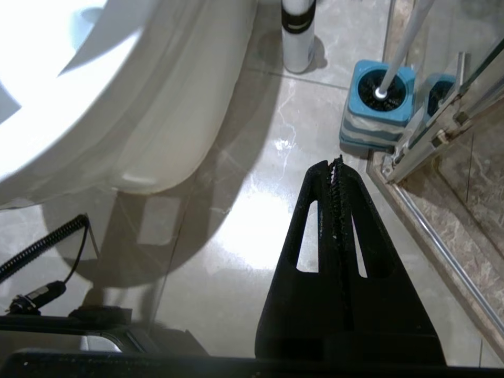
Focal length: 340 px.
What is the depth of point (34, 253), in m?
0.63
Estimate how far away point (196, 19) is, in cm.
40.4
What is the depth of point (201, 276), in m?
0.62
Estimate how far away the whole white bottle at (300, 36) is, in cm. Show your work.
Real size ~ 5.8 cm
Opposite edges: (282, 36), (314, 36)
Size in the image = 314 - 282 = 32 px
Depth = focal length * real size / size in the image = 340 * 5.8 / 32 = 61.6 cm
